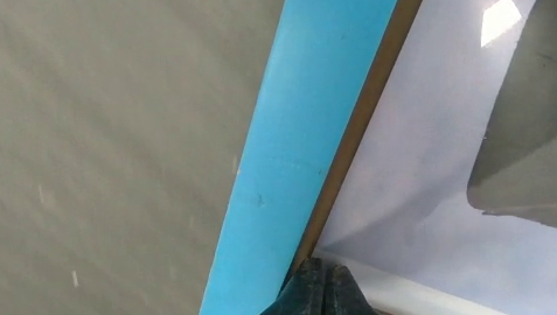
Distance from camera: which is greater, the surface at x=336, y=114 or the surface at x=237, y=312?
surface at x=237, y=312

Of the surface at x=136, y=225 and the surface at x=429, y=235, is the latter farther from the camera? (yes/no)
no

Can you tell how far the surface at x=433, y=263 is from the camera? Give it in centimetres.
14.0

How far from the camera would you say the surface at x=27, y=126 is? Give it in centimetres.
14.8

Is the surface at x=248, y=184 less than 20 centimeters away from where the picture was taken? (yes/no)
yes

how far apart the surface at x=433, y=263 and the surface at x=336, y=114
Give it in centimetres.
5.9

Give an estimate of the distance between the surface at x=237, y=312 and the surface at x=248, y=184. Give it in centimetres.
4.5

